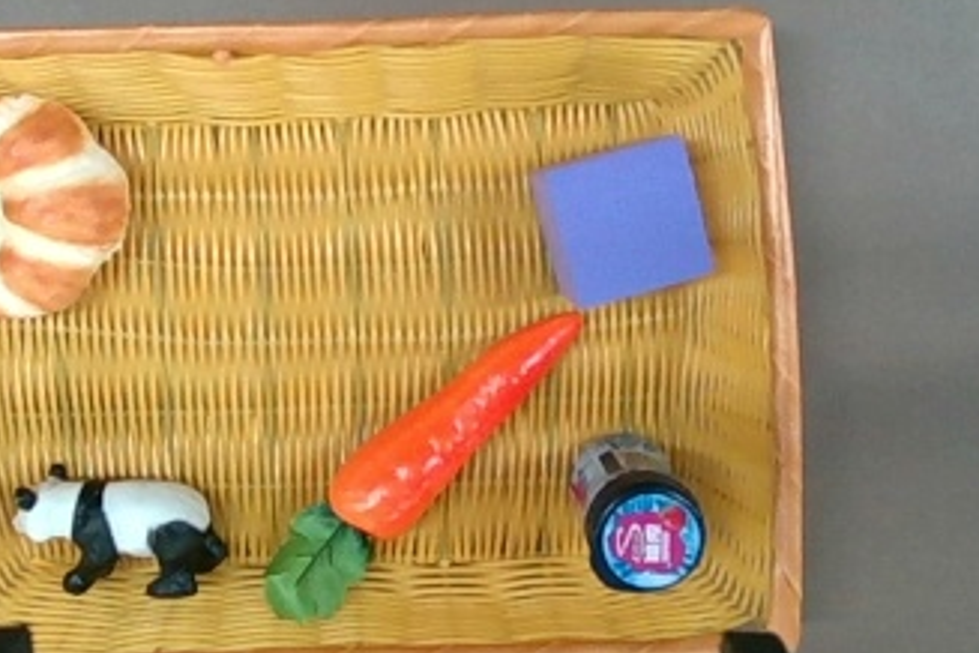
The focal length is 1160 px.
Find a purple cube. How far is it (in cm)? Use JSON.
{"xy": [624, 217], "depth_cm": 48.8}
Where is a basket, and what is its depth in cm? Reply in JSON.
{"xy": [330, 247], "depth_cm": 55.0}
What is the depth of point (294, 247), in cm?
54.9
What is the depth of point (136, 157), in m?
0.54
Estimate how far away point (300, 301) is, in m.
0.55
